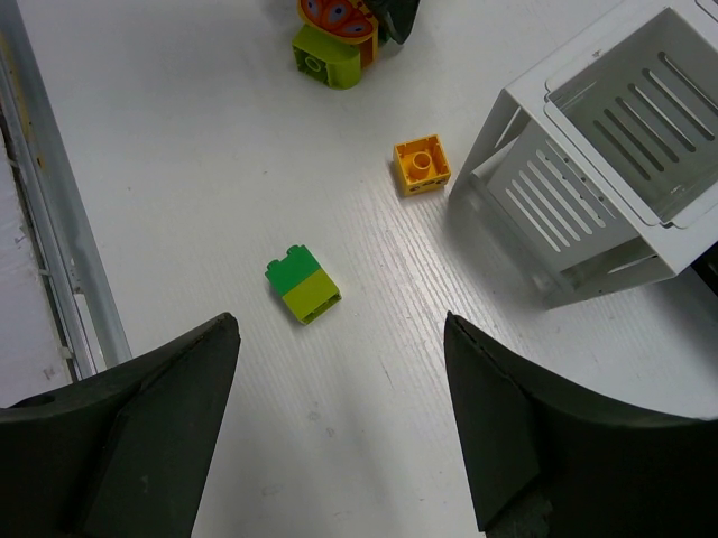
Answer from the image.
Operator: From the camera's view, the yellow lego at (420, 159) is not on which side of the green-and-lime brick at (297, 277): left or right?
Robot: Left.
Operator: If the gripper and the yellow lego at (420, 159) were listed in the camera's left-to-right order, would the yellow lego at (420, 159) come first?
Robot: No.
